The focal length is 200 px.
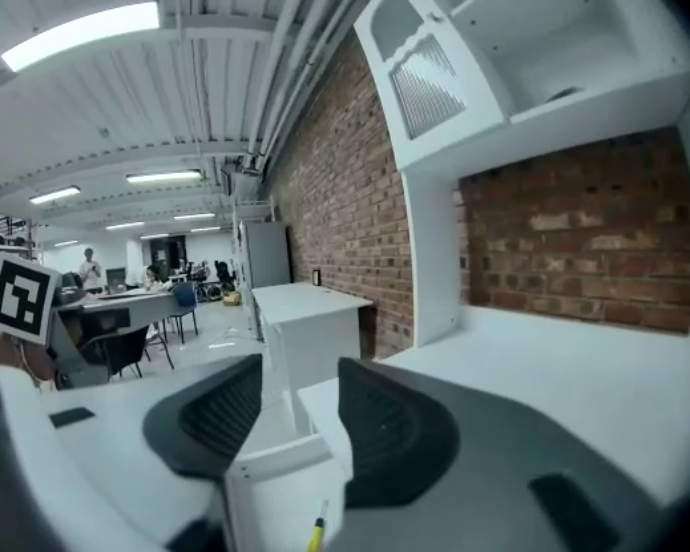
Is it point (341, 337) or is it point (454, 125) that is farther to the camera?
point (341, 337)

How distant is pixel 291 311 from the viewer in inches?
43.49

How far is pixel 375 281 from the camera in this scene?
120.7 cm

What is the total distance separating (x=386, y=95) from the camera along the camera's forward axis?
473 millimetres

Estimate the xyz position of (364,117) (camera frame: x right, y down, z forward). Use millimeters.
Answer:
(153, -914, 991)

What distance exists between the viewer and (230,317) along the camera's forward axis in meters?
3.291

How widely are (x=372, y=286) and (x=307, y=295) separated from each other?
53.8 cm

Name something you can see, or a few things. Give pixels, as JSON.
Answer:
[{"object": "drawer", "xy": [266, 490]}, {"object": "screwdriver", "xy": [317, 534]}]

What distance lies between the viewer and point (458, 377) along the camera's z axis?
0.436 metres

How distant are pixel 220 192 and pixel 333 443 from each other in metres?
4.768

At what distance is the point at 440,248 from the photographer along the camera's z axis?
0.618 metres

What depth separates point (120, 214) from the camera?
104.87 inches

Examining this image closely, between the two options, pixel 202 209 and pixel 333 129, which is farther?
pixel 202 209

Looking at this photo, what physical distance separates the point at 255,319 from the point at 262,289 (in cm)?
65.6

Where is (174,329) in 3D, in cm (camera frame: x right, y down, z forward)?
(-266.9, 92.4, 247.9)

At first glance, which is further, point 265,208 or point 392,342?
point 265,208

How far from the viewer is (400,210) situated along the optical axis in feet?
3.133

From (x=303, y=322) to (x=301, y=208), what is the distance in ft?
4.719
